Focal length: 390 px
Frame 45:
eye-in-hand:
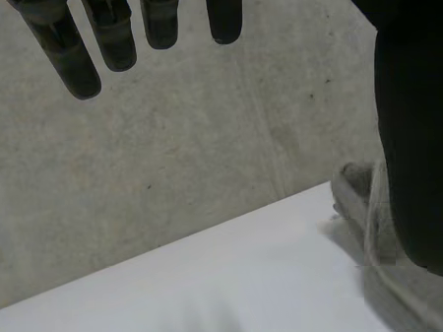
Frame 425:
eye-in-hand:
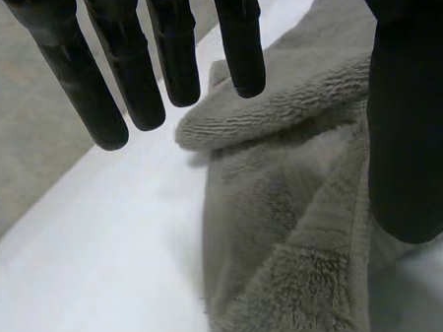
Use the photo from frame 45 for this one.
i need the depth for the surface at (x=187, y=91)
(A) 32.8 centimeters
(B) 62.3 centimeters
(B)
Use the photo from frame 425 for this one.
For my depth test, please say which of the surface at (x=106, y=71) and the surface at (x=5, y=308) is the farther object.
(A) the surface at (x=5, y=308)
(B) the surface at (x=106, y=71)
(B)
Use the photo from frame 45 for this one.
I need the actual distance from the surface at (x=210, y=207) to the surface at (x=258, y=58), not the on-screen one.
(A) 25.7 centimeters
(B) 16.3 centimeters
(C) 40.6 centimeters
(A)
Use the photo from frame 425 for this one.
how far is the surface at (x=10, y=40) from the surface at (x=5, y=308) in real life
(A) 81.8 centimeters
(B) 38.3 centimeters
(B)
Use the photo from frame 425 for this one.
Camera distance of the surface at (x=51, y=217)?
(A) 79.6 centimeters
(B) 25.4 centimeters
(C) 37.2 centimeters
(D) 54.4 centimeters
(D)
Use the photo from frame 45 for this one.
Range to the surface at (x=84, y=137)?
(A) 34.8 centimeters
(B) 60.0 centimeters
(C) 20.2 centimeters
(B)
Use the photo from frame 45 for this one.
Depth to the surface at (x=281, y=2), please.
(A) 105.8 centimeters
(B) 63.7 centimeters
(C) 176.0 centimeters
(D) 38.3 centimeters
(B)
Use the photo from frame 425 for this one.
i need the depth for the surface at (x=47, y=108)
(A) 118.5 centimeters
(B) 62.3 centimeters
(B)
